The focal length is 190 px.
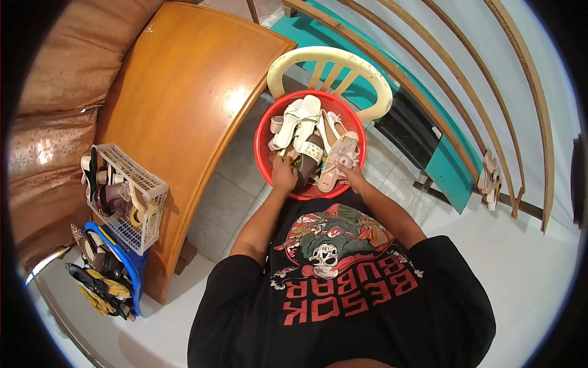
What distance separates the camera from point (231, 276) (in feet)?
0.928

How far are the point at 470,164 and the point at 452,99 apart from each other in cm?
32.1

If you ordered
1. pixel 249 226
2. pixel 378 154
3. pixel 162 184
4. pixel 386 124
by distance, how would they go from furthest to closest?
pixel 378 154 > pixel 386 124 > pixel 162 184 > pixel 249 226

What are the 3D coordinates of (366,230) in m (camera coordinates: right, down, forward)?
(0.125, 0.090, 0.324)

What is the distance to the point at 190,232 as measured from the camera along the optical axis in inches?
54.84

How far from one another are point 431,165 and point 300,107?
2.401 ft

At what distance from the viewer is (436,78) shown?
0.535 m

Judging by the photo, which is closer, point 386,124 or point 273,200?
point 273,200

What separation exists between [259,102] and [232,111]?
75.1cm

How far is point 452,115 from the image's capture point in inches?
28.04

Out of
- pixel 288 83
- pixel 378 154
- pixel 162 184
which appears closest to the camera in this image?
pixel 162 184

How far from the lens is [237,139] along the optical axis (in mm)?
1291

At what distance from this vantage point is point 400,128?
2.623ft

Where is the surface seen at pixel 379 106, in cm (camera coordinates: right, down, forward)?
(29.1, -26.8, 59.2)

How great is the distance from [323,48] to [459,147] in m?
0.687

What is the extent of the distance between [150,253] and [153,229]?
176 millimetres

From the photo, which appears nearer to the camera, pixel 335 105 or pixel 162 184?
pixel 162 184

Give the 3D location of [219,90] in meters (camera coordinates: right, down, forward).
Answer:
(-0.270, -0.313, 0.551)

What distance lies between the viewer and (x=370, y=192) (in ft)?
1.777

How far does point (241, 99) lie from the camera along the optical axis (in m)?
0.566

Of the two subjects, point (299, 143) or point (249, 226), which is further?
point (299, 143)

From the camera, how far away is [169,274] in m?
0.714

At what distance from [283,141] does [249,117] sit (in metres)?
0.673
